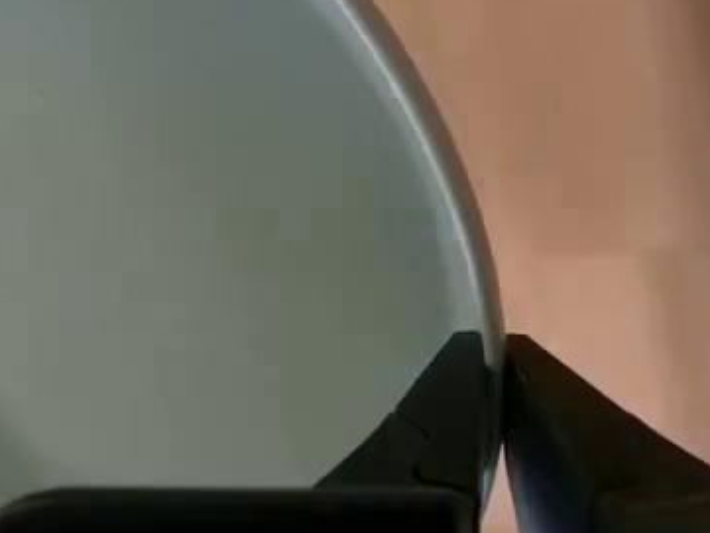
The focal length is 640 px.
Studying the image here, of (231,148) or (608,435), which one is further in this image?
(231,148)

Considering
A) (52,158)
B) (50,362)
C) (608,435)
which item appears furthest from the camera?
(50,362)

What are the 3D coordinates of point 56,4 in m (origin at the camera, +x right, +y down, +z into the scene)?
(-0.054, -0.048, 0.123)

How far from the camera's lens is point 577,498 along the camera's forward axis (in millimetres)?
62

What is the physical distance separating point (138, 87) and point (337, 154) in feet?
0.141

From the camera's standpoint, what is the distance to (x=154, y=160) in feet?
0.429

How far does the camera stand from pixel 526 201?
0.630 ft

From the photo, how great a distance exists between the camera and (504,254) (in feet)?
0.669

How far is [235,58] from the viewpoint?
110 mm

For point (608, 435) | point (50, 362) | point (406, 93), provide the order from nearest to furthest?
point (608, 435) → point (406, 93) → point (50, 362)

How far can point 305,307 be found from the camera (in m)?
0.126

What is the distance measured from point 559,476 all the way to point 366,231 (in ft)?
0.186

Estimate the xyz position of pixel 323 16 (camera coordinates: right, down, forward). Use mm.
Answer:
(-5, -38, 98)

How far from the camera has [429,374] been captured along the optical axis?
8.6 centimetres

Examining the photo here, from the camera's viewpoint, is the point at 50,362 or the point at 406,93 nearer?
the point at 406,93

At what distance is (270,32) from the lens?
0.104 m

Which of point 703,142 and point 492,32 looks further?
point 492,32

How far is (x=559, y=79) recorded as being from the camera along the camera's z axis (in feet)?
0.565

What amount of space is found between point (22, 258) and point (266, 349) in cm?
6.4

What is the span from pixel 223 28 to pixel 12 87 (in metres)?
0.055

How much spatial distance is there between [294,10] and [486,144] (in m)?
0.105

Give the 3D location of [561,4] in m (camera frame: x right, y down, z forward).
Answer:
(0.056, -0.071, 0.164)

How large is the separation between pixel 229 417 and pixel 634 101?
0.426 feet
